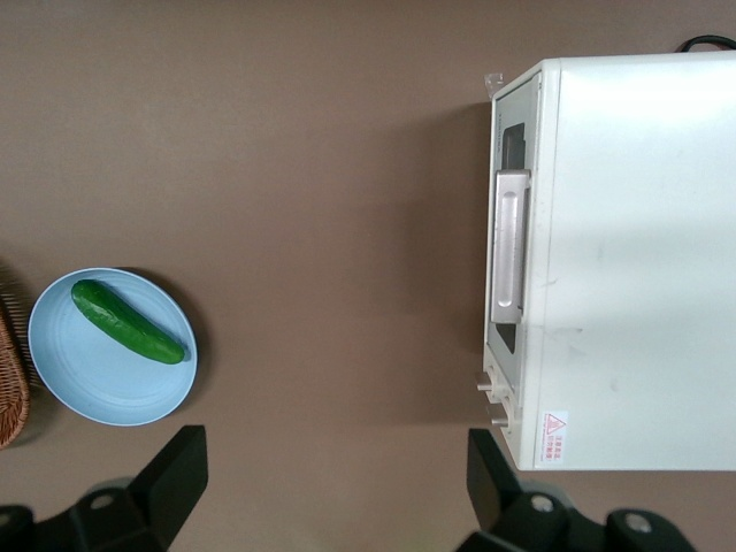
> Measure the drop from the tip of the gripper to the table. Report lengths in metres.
roughly 0.43 m
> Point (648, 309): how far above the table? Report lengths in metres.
roughly 0.21 m
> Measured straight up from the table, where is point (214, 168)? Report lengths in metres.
roughly 0.00 m
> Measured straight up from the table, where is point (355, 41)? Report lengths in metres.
roughly 0.00 m
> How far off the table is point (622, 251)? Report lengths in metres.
roughly 0.21 m
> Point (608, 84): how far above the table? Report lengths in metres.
roughly 0.21 m
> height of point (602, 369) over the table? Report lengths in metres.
roughly 0.21 m
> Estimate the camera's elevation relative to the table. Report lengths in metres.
roughly 0.56 m
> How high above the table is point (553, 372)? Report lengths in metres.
roughly 0.20 m
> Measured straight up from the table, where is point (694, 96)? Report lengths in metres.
roughly 0.21 m
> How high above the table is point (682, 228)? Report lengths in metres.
roughly 0.21 m
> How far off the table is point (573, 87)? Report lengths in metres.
roughly 0.21 m
